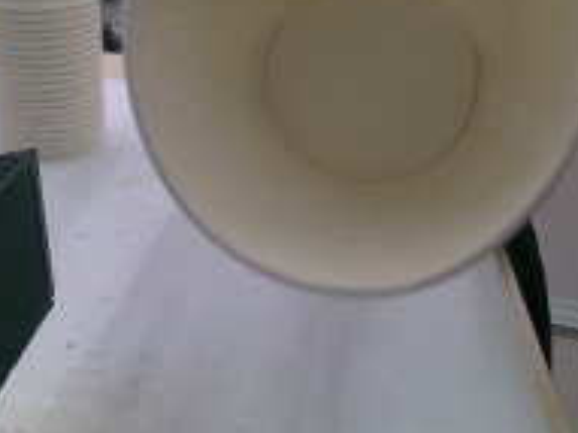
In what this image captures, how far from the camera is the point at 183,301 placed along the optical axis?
31.4 centimetres

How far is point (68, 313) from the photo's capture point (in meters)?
0.300

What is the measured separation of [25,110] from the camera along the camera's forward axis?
0.397 metres

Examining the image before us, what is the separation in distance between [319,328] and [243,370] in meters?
0.044

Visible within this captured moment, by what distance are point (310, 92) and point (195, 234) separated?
0.218m

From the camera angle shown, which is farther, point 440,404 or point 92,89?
point 92,89

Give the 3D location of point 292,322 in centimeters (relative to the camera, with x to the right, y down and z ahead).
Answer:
(0.1, 4.9, 30.9)

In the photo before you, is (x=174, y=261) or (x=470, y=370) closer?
(x=470, y=370)

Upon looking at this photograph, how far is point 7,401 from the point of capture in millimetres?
254

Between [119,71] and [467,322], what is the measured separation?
1.248 feet

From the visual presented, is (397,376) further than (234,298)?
No

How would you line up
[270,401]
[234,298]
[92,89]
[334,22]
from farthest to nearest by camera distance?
[92,89], [234,298], [270,401], [334,22]

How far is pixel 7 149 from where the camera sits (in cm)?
42.2

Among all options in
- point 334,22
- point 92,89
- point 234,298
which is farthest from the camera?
point 92,89

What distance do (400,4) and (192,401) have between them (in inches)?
7.17

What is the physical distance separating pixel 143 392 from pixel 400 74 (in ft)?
0.575

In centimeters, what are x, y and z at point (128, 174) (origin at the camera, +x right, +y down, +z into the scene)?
(-10.2, -2.7, 41.2)

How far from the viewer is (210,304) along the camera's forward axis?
31.5 centimetres

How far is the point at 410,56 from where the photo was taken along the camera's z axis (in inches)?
5.81

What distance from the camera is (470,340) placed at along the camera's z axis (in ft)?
1.018

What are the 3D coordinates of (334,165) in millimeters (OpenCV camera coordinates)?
(11, -12, 155)

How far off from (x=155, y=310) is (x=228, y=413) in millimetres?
69

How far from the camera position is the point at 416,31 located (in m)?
0.145
